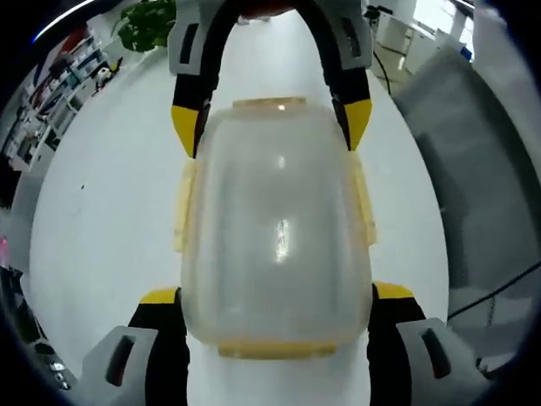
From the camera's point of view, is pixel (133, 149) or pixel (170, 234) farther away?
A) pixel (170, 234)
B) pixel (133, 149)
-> B)
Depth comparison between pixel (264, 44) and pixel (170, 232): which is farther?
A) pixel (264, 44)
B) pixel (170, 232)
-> A)
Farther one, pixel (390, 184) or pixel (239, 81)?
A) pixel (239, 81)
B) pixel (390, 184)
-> A)
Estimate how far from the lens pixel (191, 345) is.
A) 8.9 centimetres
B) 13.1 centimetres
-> B)
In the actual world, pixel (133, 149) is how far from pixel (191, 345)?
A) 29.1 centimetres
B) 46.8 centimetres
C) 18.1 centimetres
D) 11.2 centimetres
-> A)
